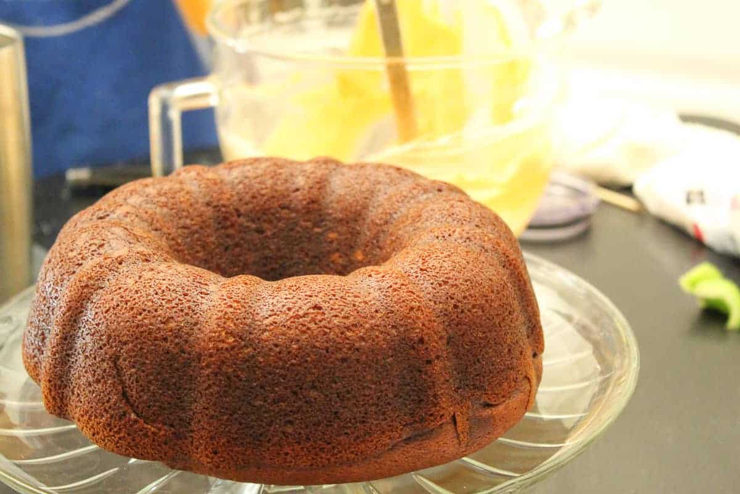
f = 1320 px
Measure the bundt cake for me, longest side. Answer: around 26.7 cm
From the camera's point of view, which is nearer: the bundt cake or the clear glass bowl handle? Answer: That's the bundt cake.
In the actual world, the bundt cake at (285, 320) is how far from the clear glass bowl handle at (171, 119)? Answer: Roughly 34.9 cm.
